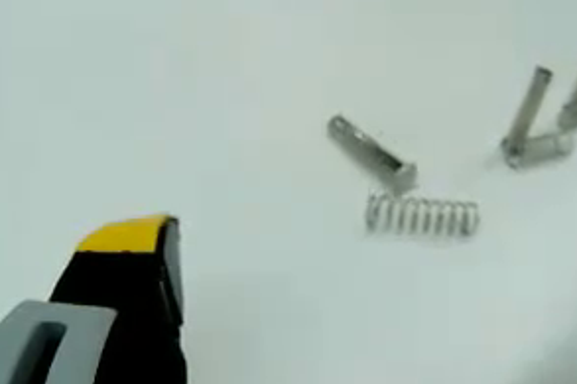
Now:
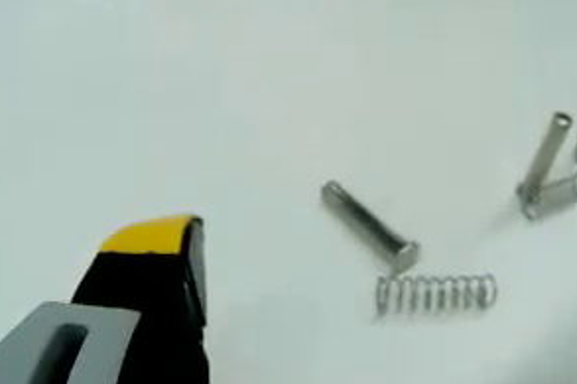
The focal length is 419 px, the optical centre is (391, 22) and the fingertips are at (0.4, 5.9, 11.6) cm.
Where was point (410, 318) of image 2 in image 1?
[398, 236]
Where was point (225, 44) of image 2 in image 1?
[238, 9]
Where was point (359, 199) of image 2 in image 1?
[362, 130]
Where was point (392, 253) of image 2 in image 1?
[391, 171]
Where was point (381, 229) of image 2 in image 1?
[382, 152]
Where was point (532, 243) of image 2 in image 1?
[516, 185]
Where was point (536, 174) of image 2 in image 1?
[520, 128]
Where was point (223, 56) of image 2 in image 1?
[236, 18]
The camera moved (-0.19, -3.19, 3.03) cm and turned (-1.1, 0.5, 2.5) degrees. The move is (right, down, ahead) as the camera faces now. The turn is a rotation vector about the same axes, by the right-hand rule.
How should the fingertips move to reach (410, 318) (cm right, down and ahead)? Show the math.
Match in image 1: (398, 236)
Lens distortion: too large to triangulate
Depth ≈ 14.7 cm
Right of the camera ≈ 0.8 cm
Down from the camera ≈ 12.6 cm
Offset = (right, down, depth) - fingertips = (0.8, 12.6, 14.7) - (0.4, 5.9, 11.6) = (0.4, 6.7, 3.1) cm
Would closing now pinch that exact spot? no
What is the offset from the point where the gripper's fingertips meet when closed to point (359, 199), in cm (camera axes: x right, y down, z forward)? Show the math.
Match in image 1: (362, 130)
Lens distortion: too large to triangulate
Depth ≈ 21.0 cm
Right of the camera ≈ -1.7 cm
Down from the camera ≈ 9.5 cm
Offset = (right, down, depth) - fingertips = (-1.7, 9.5, 21.0) - (0.4, 5.9, 11.6) = (-2.1, 3.6, 9.4) cm
Would closing now pinch that exact spot? no
